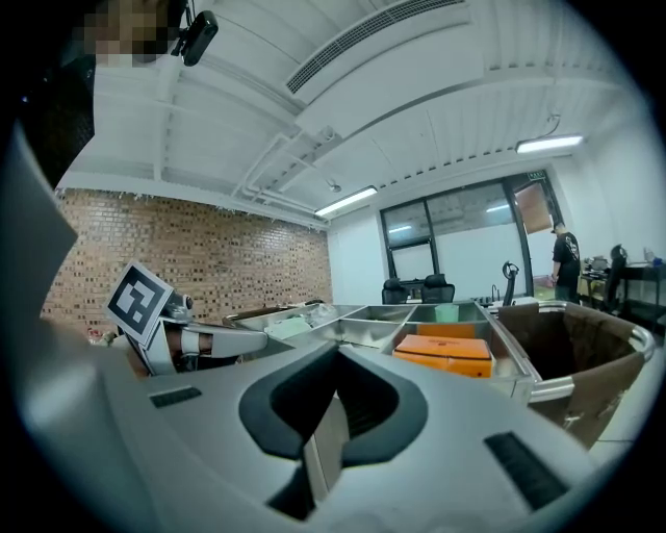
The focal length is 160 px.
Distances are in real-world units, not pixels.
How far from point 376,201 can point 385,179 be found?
19.12 inches

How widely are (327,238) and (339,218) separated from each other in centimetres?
58.9

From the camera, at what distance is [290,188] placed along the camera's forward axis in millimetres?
2492

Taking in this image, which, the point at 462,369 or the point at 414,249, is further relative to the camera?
the point at 414,249

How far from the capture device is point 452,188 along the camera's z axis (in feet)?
7.240

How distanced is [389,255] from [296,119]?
264.8 centimetres

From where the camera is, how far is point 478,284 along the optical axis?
1.979m

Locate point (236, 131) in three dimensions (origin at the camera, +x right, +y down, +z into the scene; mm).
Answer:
(-1046, -1410, 1226)

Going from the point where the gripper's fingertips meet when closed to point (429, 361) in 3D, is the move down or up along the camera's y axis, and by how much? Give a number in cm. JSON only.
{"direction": "down", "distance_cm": 8.5}

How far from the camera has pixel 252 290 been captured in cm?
226.9

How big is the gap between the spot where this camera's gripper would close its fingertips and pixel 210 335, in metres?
0.125

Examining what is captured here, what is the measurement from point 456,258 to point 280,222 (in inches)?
125.56

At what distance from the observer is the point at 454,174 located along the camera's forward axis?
1.934 metres

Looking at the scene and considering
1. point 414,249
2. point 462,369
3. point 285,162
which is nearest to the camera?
point 462,369

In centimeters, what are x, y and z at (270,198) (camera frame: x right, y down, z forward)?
(-103.0, -104.0, 231.5)

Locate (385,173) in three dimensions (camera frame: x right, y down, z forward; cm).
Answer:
(83.6, -146.7, 229.9)

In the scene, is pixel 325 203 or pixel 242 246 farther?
pixel 325 203

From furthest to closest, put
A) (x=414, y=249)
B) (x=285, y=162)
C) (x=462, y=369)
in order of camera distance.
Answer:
(x=414, y=249) → (x=285, y=162) → (x=462, y=369)

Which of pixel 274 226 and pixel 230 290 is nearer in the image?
pixel 230 290

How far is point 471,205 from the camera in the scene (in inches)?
79.86

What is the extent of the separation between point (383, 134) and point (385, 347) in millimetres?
2154

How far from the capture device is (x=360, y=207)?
10.264 feet

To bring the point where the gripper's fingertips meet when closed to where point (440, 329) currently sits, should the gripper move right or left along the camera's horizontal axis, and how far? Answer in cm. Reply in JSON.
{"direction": "right", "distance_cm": 23.5}

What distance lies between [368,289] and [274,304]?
1772mm

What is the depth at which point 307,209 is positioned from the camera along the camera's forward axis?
2.869 metres

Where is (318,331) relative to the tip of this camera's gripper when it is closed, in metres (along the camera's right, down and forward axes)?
(-0.035, 0.135, 0.303)

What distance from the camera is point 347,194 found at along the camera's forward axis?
291.6 centimetres
